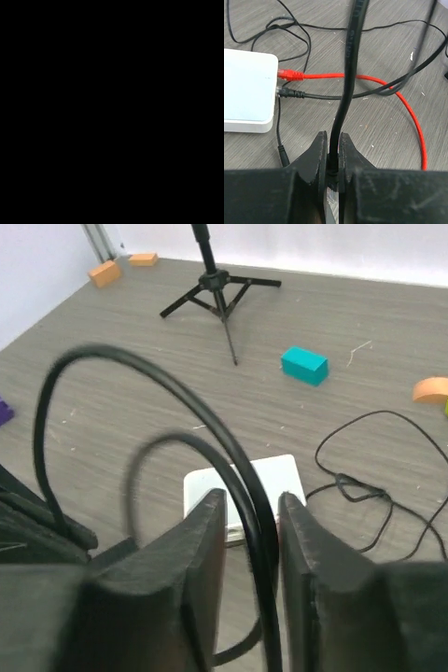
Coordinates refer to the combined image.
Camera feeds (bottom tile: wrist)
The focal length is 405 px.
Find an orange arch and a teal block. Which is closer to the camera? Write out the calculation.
Orange arch: at (438, 389), depth ≈ 40.9 cm
Teal block: at (305, 365), depth ≈ 45.3 cm
Comparison: 40.9 < 45.3
Closer to the camera: orange arch
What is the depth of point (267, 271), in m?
0.652
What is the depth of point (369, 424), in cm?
41.5
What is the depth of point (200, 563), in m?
0.088
